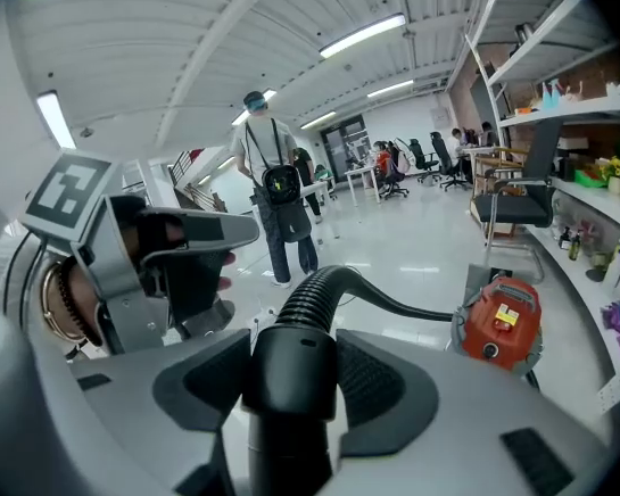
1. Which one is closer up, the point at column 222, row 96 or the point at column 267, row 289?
the point at column 267, row 289
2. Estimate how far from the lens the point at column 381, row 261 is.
about 156 cm
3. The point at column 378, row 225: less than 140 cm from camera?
no
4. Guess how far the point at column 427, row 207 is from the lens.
about 248 cm
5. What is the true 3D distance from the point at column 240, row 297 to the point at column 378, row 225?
about 201 cm
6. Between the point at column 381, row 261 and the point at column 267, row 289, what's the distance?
about 113 cm
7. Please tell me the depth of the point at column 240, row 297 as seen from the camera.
about 163 cm
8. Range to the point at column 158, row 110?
about 176 cm
